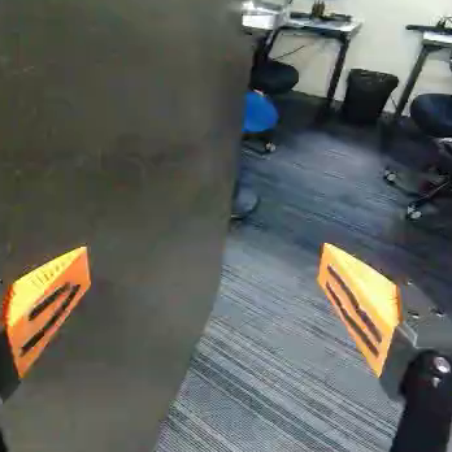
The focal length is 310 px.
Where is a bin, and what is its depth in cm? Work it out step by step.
Position in the image: (369, 88)
Endpoints: (364, 124), (374, 72)
Size in the image = √((374 - 364)² + (124 - 72)²) = 53 px
Actual size ≈ 40.8 cm
Depth = focal length × actual size / size in the image = 310 × 40.8 / 53 = 238.6 cm
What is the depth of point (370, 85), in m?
2.40
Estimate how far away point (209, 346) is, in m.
1.02
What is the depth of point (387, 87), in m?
2.40
